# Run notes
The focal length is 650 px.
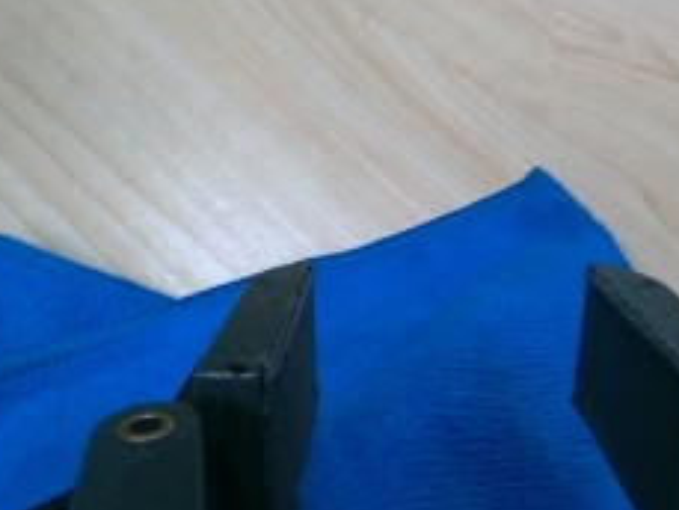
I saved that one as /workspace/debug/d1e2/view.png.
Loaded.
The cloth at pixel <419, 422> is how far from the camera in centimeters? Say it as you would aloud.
Fifteen centimetres

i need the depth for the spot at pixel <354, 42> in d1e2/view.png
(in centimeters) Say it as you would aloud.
Twenty-three centimetres

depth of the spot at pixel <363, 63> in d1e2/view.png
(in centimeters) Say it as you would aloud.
Twenty-two centimetres

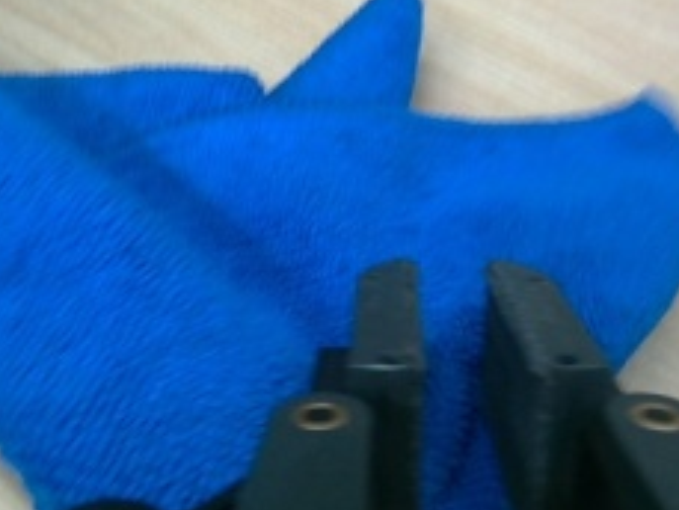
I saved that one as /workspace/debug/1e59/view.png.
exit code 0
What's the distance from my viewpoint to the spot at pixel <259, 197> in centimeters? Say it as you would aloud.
Fourteen centimetres

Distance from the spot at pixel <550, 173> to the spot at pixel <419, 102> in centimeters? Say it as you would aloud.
Five centimetres

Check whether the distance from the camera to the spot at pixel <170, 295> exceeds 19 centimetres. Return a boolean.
False

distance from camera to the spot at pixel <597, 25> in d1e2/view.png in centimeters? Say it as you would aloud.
Twenty-two centimetres

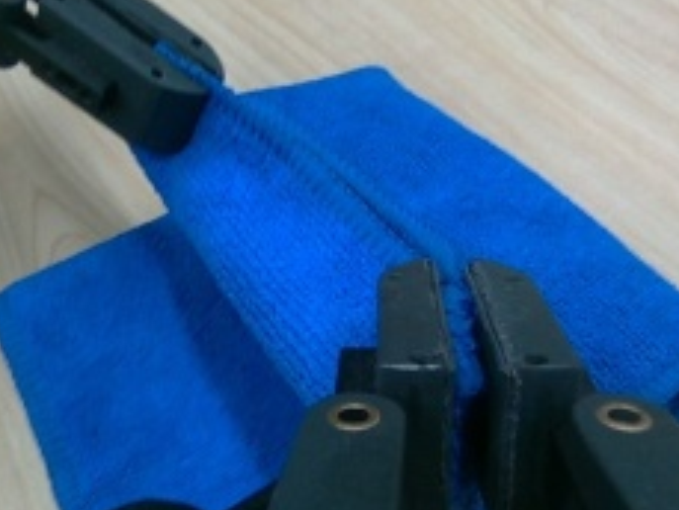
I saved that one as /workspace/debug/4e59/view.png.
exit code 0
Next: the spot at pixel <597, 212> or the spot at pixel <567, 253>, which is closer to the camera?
The spot at pixel <567, 253>

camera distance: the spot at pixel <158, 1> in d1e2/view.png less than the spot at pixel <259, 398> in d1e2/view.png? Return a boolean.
False

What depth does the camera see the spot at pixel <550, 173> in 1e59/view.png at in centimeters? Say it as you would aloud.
Fourteen centimetres

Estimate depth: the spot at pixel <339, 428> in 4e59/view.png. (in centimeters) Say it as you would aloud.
Seven centimetres

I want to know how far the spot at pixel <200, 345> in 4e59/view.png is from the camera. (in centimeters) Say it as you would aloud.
Nineteen centimetres

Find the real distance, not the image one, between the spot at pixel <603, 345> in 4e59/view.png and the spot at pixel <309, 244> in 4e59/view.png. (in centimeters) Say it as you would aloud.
Six centimetres

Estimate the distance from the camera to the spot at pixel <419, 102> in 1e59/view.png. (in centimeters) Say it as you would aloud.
Eighteen centimetres

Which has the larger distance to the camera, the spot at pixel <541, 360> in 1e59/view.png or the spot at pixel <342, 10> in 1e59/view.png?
The spot at pixel <342, 10> in 1e59/view.png

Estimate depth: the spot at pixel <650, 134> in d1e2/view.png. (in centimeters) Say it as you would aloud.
Twenty centimetres

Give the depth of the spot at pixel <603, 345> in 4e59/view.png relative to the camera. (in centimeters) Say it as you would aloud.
Thirteen centimetres

